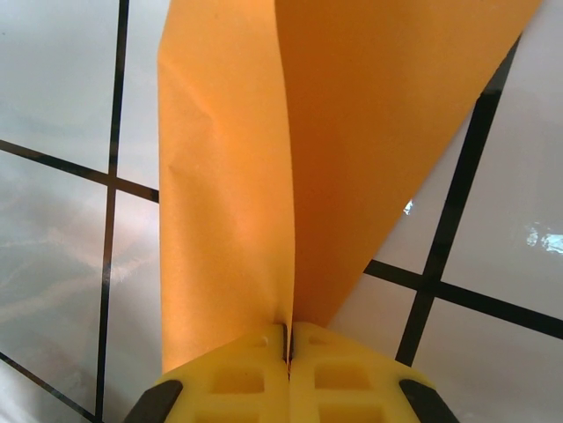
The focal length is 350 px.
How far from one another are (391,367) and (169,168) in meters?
0.071

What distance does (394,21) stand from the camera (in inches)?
2.63

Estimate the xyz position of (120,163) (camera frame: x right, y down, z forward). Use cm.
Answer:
(-5.2, -1.7, 11.1)

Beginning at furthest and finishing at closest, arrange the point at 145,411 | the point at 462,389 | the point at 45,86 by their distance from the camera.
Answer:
the point at 45,86 → the point at 462,389 → the point at 145,411

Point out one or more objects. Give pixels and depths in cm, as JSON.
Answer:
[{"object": "paper", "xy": [352, 132], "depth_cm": 7.4}]

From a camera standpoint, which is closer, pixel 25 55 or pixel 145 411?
pixel 145 411

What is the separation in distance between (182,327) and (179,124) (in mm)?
57

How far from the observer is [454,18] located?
0.065m

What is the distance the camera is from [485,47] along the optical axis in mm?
65

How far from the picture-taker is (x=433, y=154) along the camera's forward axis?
0.072m

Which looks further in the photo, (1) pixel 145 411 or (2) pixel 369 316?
(2) pixel 369 316

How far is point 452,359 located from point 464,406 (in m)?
0.012

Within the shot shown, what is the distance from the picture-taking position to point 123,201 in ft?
0.372

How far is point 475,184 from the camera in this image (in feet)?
0.235

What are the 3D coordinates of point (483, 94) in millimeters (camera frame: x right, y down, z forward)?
(40, -24, 68)

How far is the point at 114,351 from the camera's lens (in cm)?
12.8

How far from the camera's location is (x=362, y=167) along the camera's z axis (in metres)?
0.075
